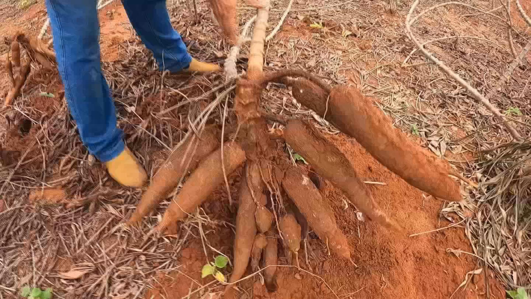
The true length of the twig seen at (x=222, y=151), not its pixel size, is 25.9 cm.
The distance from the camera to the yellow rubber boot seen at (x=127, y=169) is 106.0 cm.
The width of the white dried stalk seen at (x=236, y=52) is 2.4 cm.
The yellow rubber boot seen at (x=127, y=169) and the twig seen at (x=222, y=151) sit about 35.7 cm from each other.
